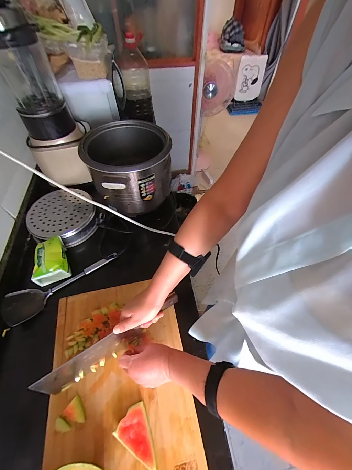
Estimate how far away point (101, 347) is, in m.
0.412
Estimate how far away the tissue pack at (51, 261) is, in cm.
56.6
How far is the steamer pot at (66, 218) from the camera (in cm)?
66.2
